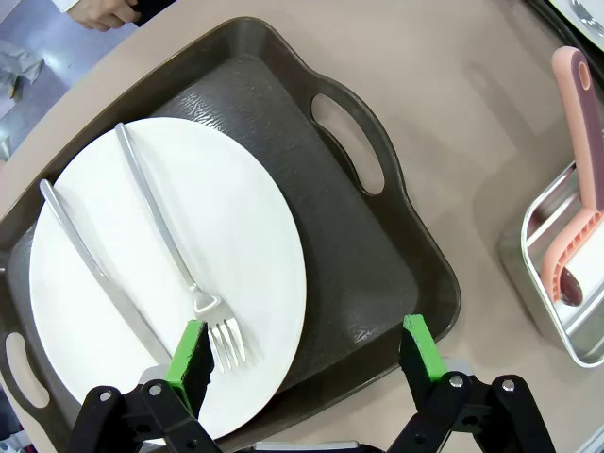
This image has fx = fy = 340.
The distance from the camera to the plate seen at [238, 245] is 22.9 centimeters.
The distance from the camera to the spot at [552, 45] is 23.5 centimeters.
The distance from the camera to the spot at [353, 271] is 23.6 centimeters.
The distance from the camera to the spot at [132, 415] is 8.3 centimeters.
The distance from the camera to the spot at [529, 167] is 22.8 centimeters.
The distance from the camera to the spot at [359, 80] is 25.2 centimeters.
